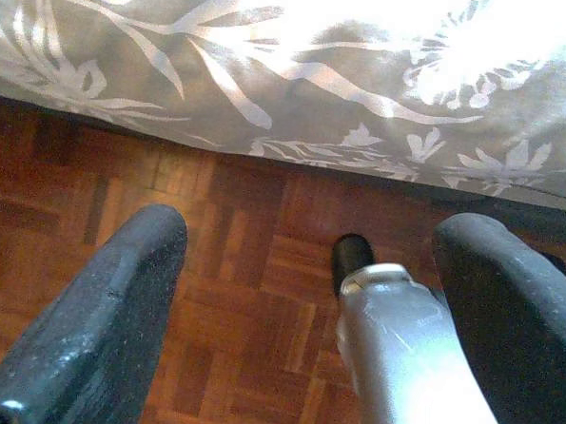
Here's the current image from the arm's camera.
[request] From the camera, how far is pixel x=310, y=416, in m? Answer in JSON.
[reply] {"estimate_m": 0.699}
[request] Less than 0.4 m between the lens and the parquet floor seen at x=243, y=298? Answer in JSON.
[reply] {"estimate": false}
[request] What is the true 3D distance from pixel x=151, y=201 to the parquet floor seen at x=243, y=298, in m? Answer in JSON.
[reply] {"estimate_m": 0.241}
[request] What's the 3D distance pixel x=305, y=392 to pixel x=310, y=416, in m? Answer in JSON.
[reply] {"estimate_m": 0.048}
